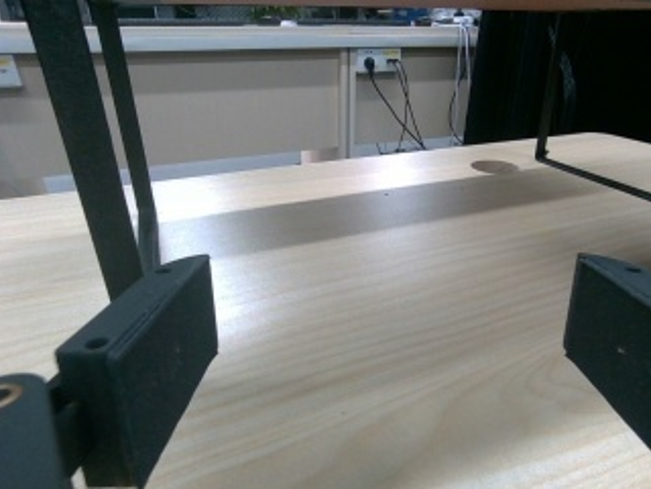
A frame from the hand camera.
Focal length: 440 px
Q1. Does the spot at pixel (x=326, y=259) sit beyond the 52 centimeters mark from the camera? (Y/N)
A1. N

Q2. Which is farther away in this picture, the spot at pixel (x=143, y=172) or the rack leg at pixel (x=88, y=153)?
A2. The spot at pixel (x=143, y=172) lies farther out.

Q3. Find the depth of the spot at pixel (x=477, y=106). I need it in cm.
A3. I'd say 154.7 centimeters.

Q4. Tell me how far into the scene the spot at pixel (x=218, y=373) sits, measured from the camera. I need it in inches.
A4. Around 9.3 inches.

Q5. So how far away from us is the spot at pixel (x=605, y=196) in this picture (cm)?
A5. It's roughly 45.8 centimeters from the lens.

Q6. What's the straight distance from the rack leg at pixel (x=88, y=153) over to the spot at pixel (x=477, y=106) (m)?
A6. ~1.573 meters

